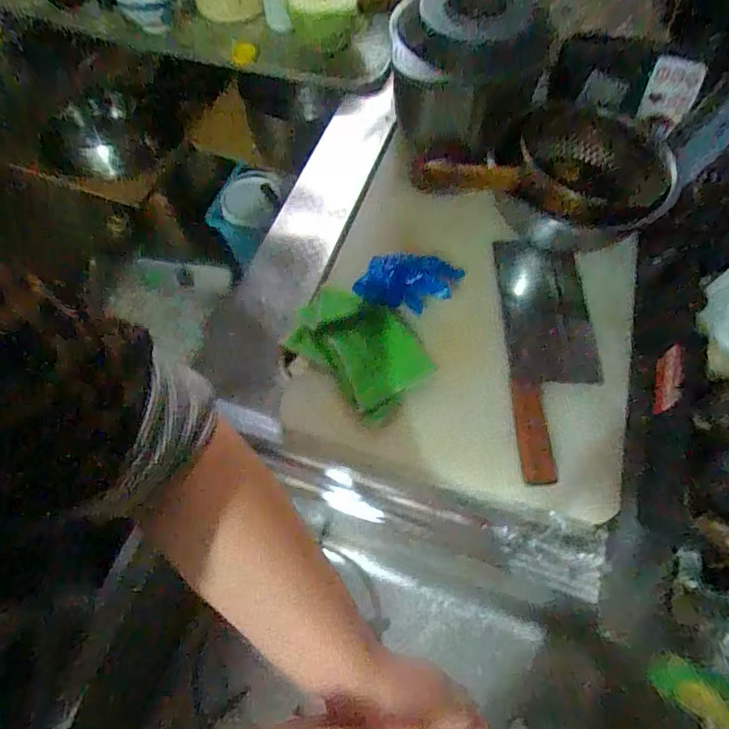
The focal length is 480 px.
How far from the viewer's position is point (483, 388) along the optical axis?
53.2 cm

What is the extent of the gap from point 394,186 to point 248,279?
0.239 m

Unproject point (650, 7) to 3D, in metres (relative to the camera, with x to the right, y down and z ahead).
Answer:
(0.343, -0.428, 0.566)

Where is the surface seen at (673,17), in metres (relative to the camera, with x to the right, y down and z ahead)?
(0.379, -0.426, 0.580)

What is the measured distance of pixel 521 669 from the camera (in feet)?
2.034

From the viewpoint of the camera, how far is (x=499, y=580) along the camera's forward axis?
620 millimetres

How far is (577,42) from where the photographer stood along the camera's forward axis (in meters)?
0.601

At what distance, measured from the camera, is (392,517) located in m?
0.512

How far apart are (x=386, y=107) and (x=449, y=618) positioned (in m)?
0.792

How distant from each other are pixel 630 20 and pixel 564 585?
666 millimetres

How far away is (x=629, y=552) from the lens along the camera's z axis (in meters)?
0.474

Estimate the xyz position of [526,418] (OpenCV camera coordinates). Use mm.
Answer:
(175, 58, 523)

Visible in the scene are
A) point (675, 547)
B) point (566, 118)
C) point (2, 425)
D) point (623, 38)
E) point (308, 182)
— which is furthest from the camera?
point (308, 182)

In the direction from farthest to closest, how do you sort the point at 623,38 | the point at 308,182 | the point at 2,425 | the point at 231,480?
the point at 308,182, the point at 623,38, the point at 231,480, the point at 2,425

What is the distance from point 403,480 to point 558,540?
163 mm

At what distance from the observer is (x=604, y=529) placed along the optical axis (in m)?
0.485

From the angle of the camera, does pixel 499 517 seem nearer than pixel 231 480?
No

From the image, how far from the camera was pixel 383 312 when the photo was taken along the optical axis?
0.560 m

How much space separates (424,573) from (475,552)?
0.582 ft

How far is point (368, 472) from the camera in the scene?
0.515 metres

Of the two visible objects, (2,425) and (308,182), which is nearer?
(2,425)

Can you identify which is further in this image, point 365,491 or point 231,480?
point 365,491

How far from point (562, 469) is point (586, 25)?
1.749 feet
